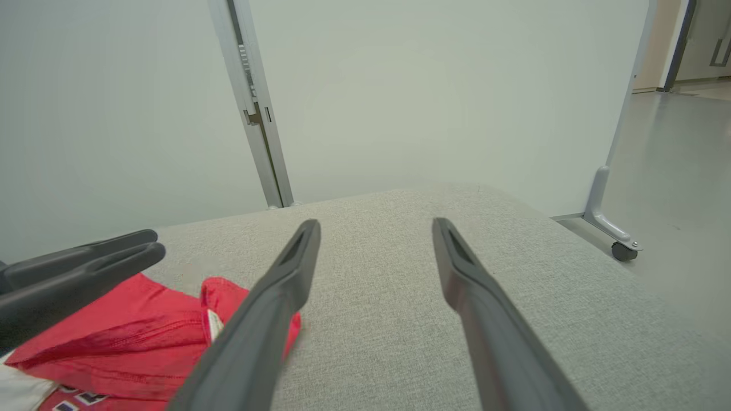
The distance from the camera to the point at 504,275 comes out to 29.7 cm.
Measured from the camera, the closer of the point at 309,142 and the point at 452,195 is the point at 452,195.
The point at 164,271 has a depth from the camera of 34.6 cm.
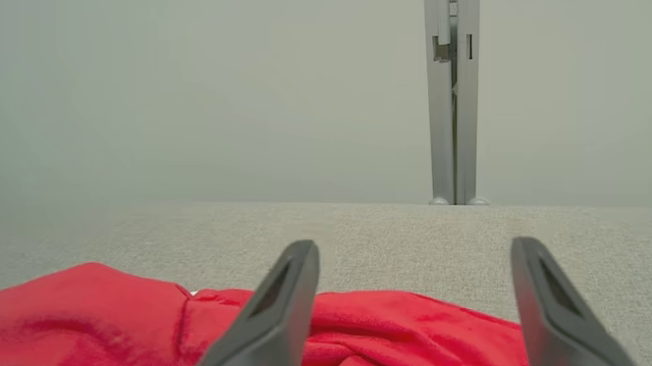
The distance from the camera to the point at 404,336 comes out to 28.6 cm.
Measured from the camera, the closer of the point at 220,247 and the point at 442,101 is the point at 220,247.
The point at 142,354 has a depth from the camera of 27.5 cm.
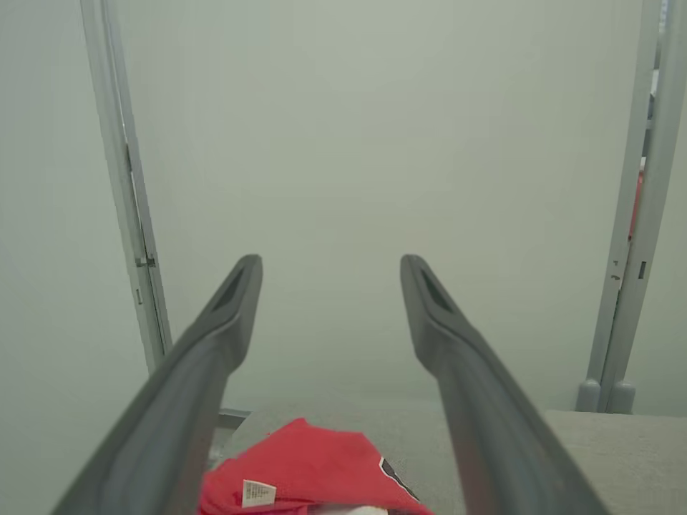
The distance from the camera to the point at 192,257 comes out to 80.9 cm.
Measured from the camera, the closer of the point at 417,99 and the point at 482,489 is the point at 482,489.
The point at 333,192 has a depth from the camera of 71.8 cm.
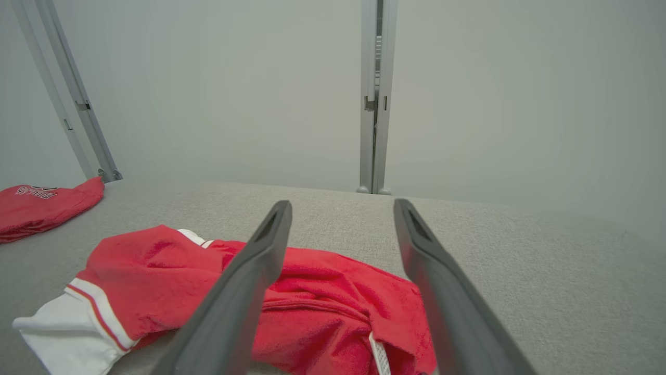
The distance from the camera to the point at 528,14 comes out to 51.3 cm.
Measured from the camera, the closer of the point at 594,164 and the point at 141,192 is the point at 141,192.
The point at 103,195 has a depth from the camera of 49.4 cm.
